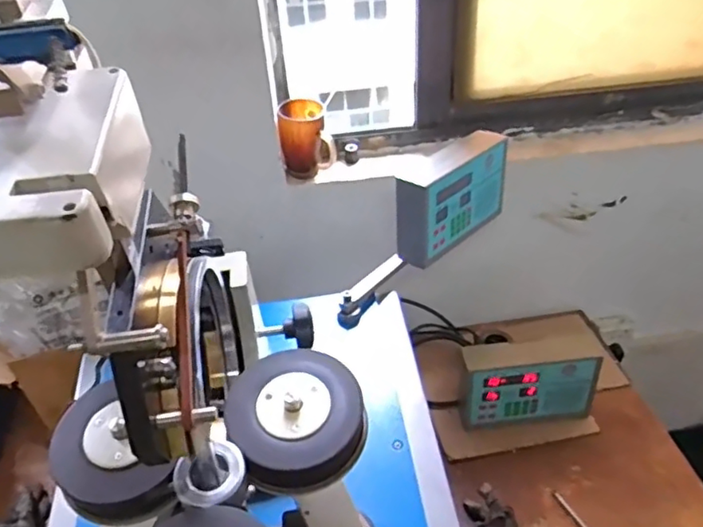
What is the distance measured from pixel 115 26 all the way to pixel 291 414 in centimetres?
59.6

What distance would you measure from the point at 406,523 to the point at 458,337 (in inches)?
19.88

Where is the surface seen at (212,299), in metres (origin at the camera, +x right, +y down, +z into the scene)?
(-0.163, 0.042, 0.696)

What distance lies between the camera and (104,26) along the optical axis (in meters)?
0.810

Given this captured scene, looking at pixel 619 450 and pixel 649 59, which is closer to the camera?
pixel 619 450

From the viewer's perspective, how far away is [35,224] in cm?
24.9

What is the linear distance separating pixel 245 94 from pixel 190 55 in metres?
0.097

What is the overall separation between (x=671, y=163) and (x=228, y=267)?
2.698ft

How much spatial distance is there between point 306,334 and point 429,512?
0.264 meters

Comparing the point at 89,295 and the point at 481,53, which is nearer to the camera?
the point at 89,295

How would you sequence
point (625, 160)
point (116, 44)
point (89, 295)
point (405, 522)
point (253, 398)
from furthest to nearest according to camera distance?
point (625, 160), point (116, 44), point (405, 522), point (253, 398), point (89, 295)

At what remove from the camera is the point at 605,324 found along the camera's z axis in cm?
129.9

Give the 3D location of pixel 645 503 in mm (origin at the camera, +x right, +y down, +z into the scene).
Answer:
(443, 362, 897)

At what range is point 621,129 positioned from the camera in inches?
44.04

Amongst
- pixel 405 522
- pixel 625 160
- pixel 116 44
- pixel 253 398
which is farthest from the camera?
pixel 625 160

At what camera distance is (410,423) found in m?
0.796

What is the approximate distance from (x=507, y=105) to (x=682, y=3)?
384 mm

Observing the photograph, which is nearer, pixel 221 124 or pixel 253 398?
pixel 253 398

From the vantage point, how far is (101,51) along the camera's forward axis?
2.717 feet

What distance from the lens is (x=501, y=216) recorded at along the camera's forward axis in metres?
1.081

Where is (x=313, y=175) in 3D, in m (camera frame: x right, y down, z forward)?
(-0.066, -0.152, 1.029)

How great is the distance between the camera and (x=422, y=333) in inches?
46.08

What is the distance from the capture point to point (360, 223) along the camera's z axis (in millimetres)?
986
